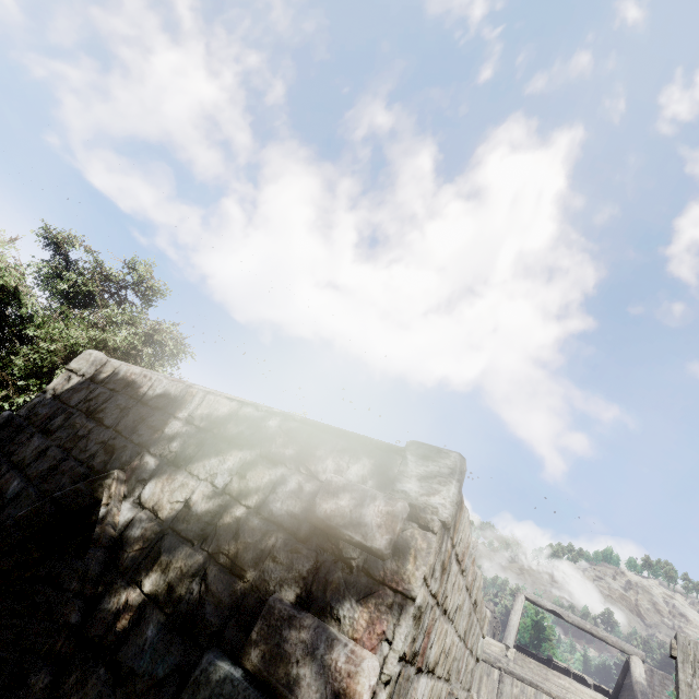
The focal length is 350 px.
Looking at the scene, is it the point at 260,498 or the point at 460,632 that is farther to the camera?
the point at 460,632

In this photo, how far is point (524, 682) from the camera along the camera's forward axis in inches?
515

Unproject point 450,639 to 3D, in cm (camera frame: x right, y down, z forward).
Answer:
(98, 280, 338)

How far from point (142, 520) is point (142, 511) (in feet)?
0.29

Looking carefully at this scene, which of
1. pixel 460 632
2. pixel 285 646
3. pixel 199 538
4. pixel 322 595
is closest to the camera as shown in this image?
pixel 285 646

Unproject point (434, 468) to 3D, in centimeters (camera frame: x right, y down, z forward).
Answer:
(62, 87, 256)

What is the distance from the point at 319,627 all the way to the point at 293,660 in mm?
205

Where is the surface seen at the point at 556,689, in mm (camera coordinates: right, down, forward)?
(7518, 12358, 12695)

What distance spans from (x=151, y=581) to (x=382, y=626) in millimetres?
1805

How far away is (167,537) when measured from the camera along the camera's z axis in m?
2.86

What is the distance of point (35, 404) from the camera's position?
4980mm

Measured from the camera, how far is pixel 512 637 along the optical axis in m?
14.9

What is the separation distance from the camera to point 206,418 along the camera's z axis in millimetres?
3701

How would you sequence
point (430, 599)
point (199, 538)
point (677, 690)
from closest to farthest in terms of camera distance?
point (430, 599)
point (199, 538)
point (677, 690)

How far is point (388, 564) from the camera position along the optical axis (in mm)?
2244

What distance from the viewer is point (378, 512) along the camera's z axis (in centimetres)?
243

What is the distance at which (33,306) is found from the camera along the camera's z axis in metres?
8.13

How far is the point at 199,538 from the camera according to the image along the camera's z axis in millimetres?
2768

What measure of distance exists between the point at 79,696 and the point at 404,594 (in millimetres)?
2217

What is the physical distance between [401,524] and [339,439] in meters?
0.88

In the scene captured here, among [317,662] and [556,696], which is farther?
[556,696]

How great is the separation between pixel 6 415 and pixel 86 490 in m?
2.67

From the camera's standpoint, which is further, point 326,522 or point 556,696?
point 556,696
